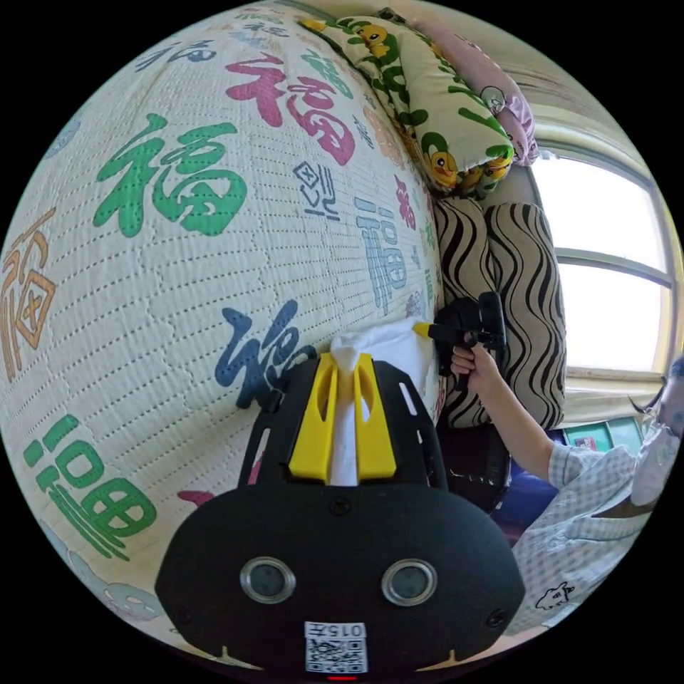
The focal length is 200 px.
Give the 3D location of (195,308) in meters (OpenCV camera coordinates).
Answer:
(-0.085, -0.023, 0.093)

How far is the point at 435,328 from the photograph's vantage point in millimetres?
347

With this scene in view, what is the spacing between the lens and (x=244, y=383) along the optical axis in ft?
0.393

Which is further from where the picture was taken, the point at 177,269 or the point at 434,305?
the point at 434,305

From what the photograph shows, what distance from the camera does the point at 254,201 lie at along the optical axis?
0.377 feet

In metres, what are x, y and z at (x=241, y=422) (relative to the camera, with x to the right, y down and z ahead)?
(-0.070, 0.049, 0.118)

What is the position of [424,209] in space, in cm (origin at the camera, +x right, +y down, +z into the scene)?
(24.7, -44.0, 51.8)

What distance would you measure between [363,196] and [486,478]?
3.405ft

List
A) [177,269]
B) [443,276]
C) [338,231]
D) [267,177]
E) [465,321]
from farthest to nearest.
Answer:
[443,276]
[465,321]
[338,231]
[267,177]
[177,269]

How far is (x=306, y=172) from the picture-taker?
0.149 meters

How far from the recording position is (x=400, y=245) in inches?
13.19

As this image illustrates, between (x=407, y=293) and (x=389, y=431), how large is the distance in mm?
333

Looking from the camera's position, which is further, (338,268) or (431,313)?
(431,313)

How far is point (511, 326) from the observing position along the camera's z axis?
719 millimetres

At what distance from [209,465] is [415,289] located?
1.435ft

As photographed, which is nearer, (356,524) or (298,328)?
(356,524)

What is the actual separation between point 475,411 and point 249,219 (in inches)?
42.01

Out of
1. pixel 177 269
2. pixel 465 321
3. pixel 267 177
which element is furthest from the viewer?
pixel 465 321

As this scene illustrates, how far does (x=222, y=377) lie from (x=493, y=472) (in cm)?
103.4

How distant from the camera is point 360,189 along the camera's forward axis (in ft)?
0.738

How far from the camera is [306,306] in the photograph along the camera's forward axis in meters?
0.163

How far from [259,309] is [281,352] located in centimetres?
3.5

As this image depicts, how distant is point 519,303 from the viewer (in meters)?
0.659
